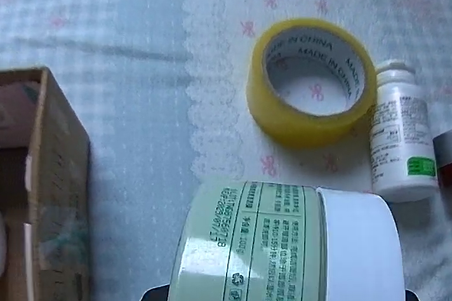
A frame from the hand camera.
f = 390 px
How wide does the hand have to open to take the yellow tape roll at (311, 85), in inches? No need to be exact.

4 inches.

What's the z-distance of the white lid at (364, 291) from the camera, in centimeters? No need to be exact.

7 centimeters.

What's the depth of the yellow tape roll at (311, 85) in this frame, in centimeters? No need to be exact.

31 centimeters.

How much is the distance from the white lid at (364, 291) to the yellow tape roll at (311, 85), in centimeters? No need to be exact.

26 centimeters.

